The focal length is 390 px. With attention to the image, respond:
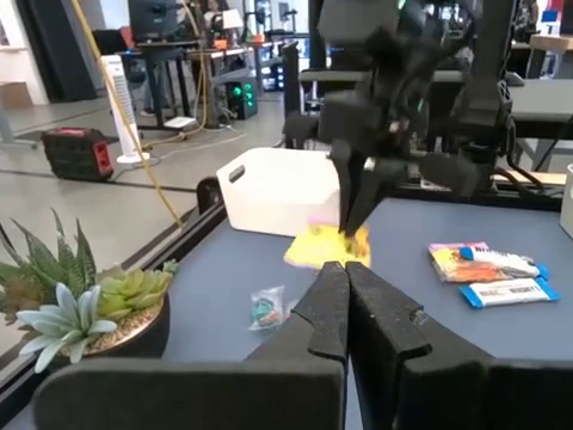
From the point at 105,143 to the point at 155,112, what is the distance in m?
1.23

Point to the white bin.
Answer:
(281, 190)

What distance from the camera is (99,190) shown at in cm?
300.9

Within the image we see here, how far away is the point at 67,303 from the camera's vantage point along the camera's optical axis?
0.866 ft

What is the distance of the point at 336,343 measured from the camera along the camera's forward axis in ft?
0.20

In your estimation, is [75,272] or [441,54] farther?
[441,54]

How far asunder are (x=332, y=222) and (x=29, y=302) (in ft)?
1.05

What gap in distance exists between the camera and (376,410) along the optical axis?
0.07 meters

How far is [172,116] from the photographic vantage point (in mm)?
4669

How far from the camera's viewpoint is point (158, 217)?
252.5cm

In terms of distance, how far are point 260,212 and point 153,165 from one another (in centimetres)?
318.5

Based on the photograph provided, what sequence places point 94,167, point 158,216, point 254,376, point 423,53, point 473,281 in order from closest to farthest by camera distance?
point 254,376 → point 423,53 → point 473,281 → point 158,216 → point 94,167

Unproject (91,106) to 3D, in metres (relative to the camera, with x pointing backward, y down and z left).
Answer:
(-5.417, -1.471, 2.651)

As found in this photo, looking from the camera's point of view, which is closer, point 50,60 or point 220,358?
point 220,358

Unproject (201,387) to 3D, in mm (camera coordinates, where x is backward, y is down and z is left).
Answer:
(-34, 15, 7)

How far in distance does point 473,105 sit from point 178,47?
4.08 metres

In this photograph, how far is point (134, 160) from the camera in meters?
3.52

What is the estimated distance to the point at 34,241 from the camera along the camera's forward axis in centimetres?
31.3
